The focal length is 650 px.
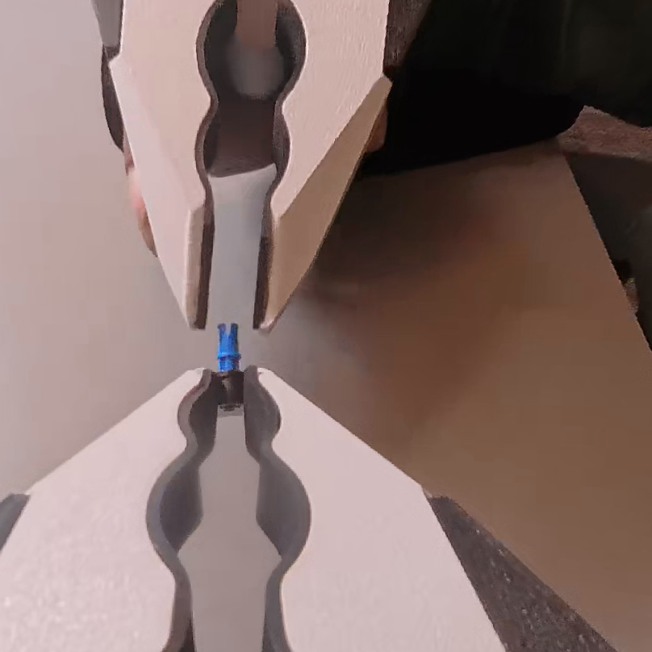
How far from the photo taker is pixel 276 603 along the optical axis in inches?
2.93

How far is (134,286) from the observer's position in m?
0.247

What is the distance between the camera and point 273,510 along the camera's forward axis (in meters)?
0.101

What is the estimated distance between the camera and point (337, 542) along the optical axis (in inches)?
3.35

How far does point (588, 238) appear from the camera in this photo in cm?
31.8

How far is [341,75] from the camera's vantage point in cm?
16.4

